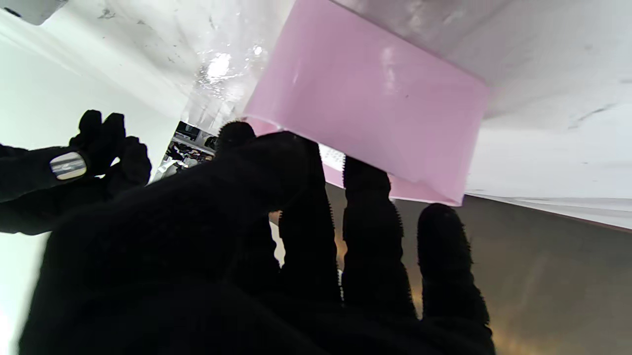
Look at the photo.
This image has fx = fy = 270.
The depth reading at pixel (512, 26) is 9.5 cm.
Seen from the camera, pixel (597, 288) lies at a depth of 25.1 cm.
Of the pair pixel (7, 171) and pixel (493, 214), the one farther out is pixel (493, 214).
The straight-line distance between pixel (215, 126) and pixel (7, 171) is 51.8 cm.
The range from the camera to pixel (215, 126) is 64.9 cm.
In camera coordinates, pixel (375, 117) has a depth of 10.8 cm.
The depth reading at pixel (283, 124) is 10.0 cm.
